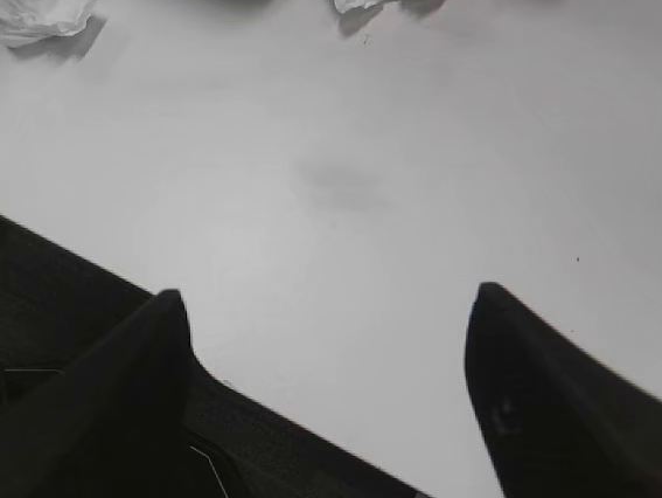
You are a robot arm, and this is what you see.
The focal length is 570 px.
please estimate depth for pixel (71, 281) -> Approximately 1039mm.
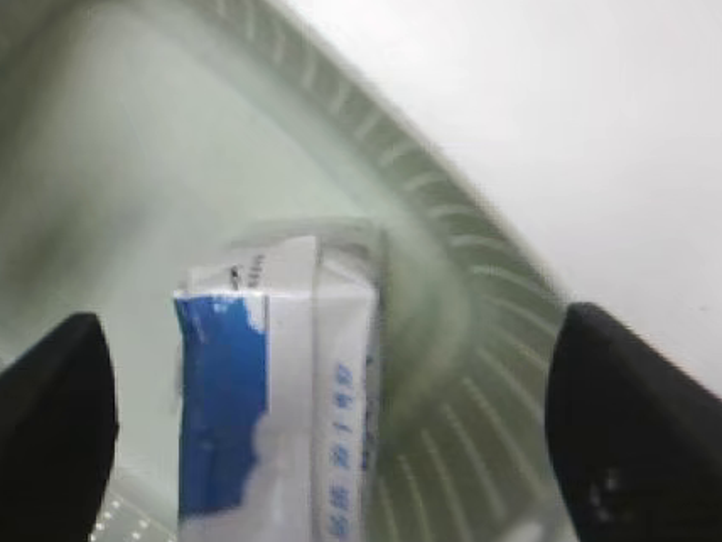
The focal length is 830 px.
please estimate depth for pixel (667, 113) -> Approximately 316mm.
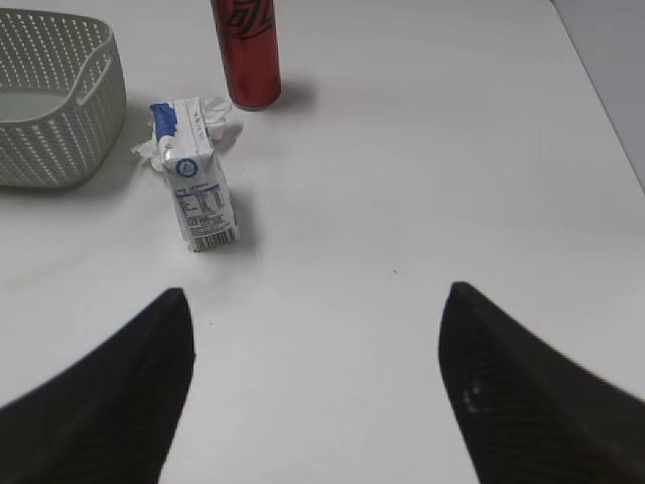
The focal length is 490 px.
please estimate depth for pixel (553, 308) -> Approximately 365mm.
